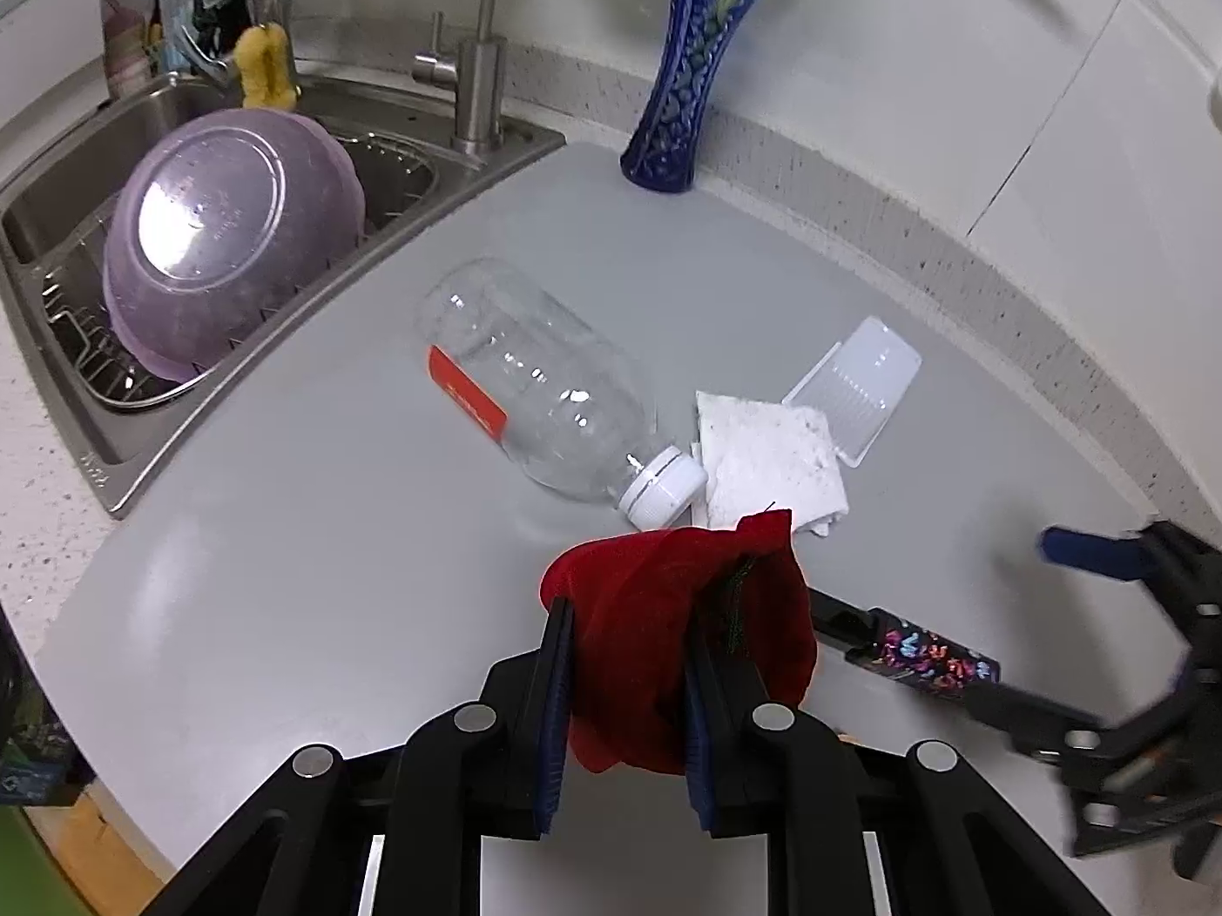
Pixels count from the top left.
Is it correct to say that the blue vase sits nearer to the camera than the white cap near (671, 478)?
no
Reading the image line by line, starting at the top like a page of text, which of the white cap near (671, 478) or the blue vase comes earlier?
the blue vase
